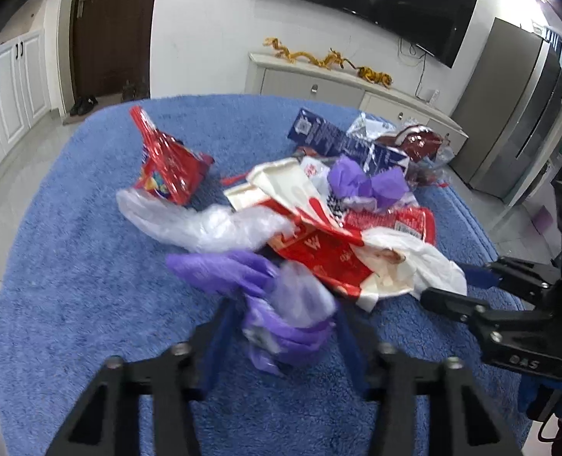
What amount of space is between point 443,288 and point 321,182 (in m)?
0.137

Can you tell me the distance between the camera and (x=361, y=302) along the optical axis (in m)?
0.133

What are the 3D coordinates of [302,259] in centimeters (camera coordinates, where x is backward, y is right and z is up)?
(-15.3, 1.4, -2.0)

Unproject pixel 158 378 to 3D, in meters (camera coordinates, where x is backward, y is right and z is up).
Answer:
(-0.057, -0.040, -0.047)

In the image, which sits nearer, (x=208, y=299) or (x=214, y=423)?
(x=214, y=423)

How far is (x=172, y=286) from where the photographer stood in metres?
0.136

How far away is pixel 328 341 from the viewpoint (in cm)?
13.3

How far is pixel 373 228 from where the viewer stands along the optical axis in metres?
0.178

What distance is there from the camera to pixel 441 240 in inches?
8.75

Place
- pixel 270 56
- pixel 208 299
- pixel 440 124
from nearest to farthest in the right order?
1. pixel 208 299
2. pixel 270 56
3. pixel 440 124

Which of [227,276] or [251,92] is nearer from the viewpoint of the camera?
[227,276]

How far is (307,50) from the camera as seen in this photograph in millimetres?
1120

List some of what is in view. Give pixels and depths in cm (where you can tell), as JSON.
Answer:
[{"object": "blue rug", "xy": [77, 290]}, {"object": "crumpled purple bag", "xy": [288, 321], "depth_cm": 10.3}]

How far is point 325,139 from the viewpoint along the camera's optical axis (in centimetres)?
23.0

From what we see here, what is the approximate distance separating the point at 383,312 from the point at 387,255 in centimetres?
4.5

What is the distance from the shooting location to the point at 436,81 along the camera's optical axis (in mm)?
1342

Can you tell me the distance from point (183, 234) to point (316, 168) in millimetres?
134

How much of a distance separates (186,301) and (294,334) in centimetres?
7.2
